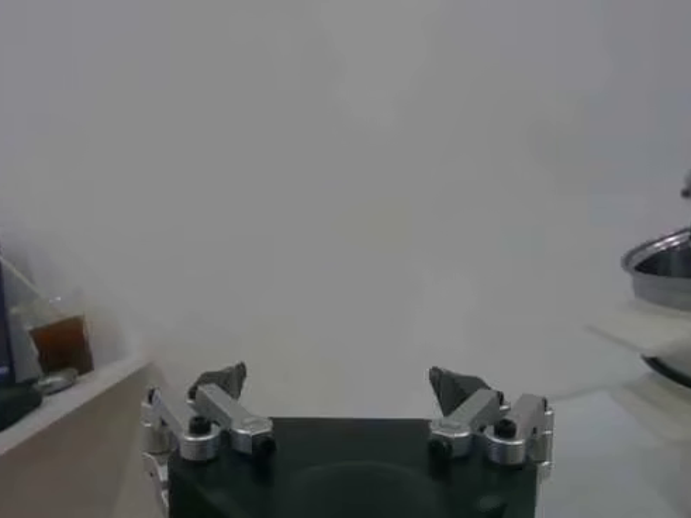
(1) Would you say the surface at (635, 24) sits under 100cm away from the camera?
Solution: Yes.
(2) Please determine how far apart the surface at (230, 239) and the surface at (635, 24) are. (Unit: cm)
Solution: 61.5cm.
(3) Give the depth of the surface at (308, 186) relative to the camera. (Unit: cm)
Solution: 67.8cm.
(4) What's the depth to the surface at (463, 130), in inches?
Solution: 25.3in.
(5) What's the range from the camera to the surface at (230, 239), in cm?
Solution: 70.4cm.
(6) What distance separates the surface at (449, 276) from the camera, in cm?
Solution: 67.2cm.
